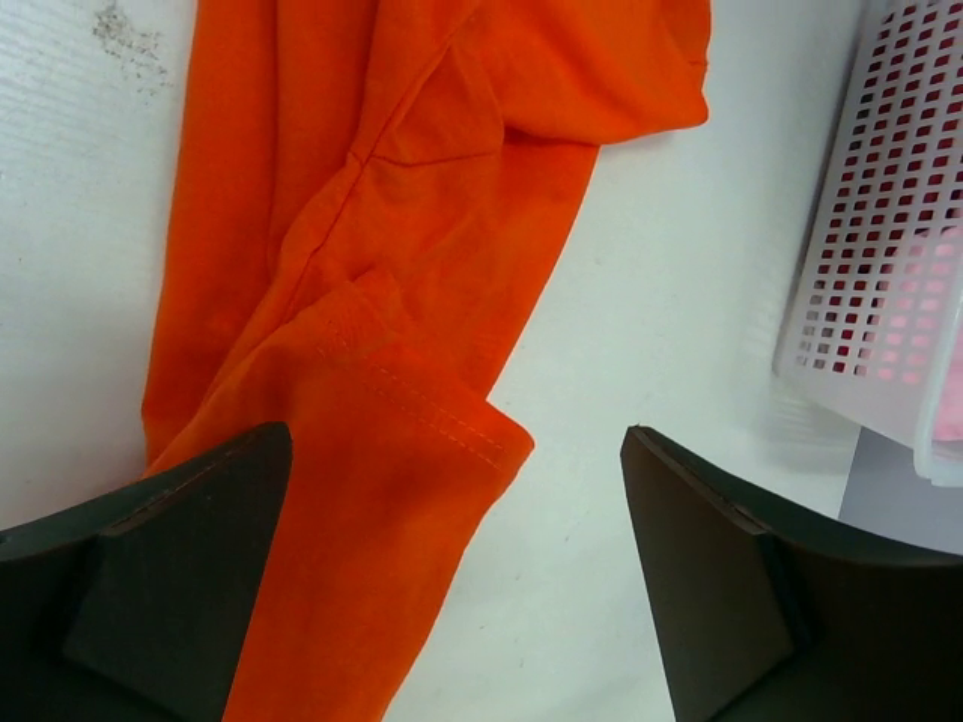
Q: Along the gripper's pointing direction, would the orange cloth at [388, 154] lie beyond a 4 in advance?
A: nope
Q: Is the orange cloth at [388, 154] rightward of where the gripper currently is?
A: nope
